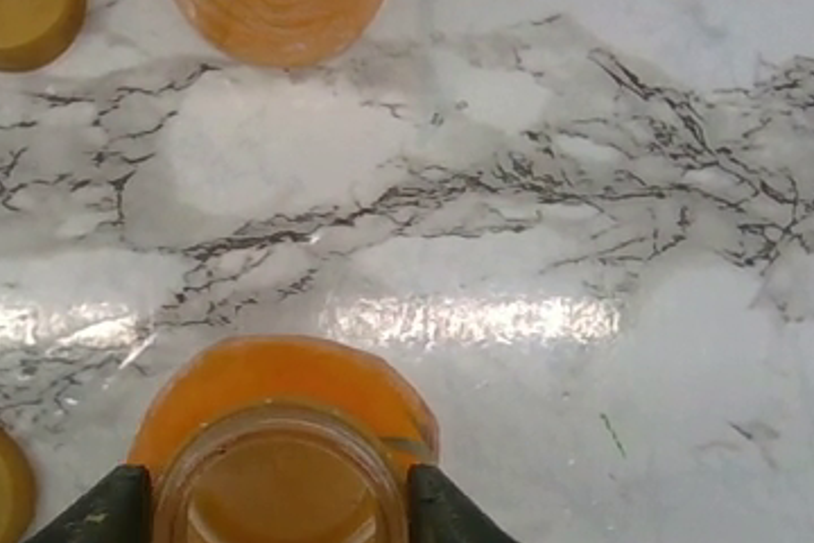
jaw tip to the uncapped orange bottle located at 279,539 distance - 0.3 in
